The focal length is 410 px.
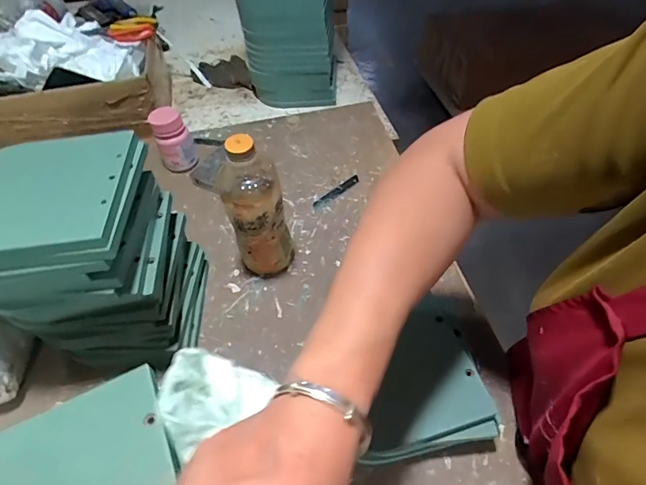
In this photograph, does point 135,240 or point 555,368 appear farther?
point 135,240

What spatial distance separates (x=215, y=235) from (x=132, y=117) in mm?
354

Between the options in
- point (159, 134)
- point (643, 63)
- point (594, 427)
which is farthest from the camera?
point (159, 134)

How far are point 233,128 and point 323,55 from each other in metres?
0.229

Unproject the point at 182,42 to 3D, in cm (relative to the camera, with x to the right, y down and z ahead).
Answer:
(-49.1, -70.0, 141.8)

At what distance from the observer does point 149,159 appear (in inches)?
26.92

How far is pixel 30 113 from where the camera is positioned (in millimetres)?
749

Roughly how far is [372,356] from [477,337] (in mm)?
283

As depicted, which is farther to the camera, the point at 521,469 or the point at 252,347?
the point at 252,347

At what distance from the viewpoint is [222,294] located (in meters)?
0.555

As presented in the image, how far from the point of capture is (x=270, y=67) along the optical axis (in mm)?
827

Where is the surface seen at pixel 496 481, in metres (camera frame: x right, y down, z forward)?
(0.166, 0.229, 0.389)

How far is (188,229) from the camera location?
24.37 inches

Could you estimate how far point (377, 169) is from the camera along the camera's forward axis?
697 mm

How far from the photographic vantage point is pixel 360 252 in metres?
0.281

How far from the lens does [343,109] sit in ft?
2.693

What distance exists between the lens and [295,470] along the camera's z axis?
0.202m

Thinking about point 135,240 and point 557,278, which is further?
point 135,240

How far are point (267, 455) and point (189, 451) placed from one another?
0.228 feet

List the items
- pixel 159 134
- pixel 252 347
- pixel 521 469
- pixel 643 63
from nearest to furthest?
pixel 643 63 < pixel 521 469 < pixel 252 347 < pixel 159 134

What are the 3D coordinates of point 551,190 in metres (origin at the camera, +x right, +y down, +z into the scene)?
(0.144, -0.032, 0.254)

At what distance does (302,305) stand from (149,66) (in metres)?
0.560

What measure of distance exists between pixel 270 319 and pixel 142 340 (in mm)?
151
